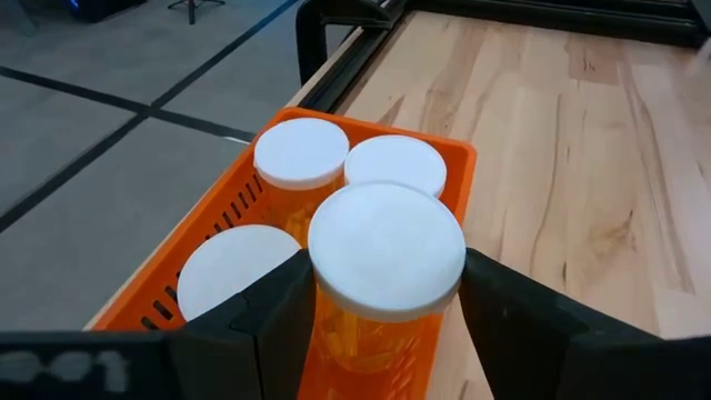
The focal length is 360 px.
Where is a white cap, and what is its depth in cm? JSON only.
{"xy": [386, 237], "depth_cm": 10.0}
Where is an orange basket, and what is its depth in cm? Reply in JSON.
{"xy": [141, 310], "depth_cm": 13.6}
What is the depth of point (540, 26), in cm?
40.9
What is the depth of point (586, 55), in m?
0.365
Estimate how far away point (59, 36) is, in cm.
223.3
